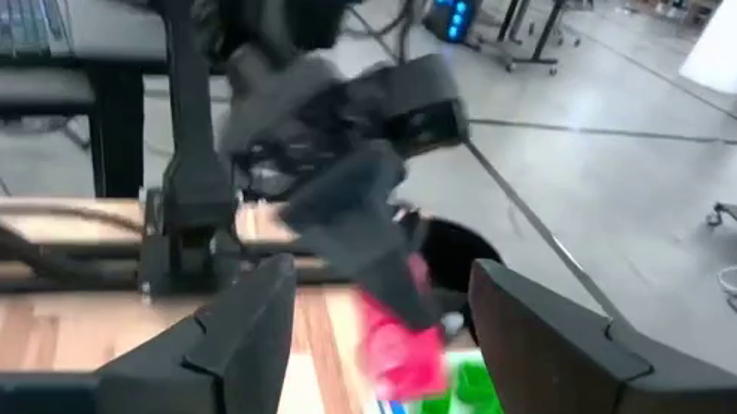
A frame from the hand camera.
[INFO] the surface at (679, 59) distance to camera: 578 cm.
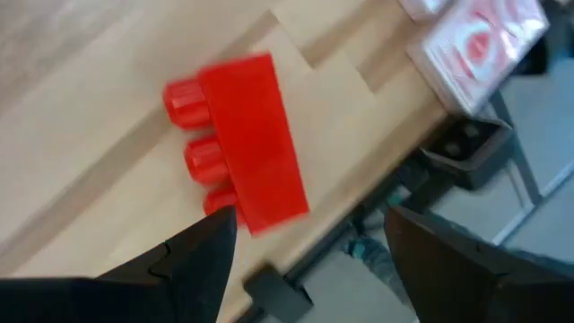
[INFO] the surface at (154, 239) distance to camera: 18 cm.
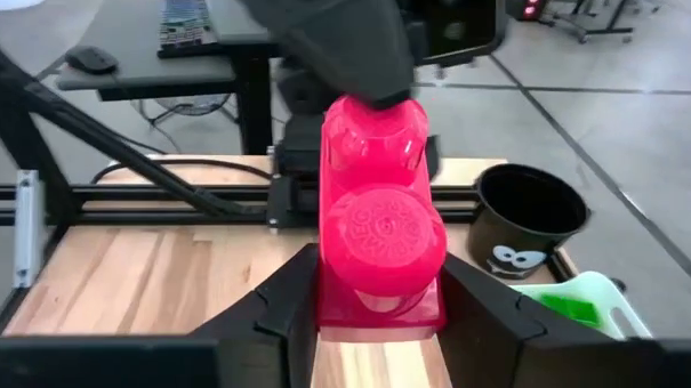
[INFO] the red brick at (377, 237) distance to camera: 8 cm.
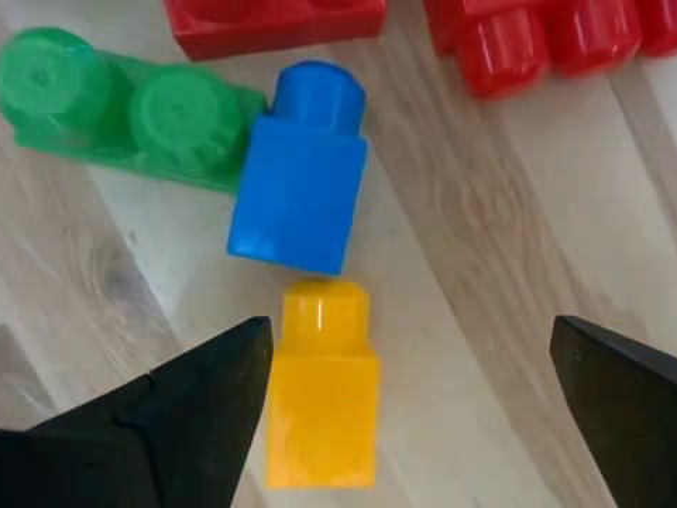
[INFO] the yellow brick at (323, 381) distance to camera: 13 cm.
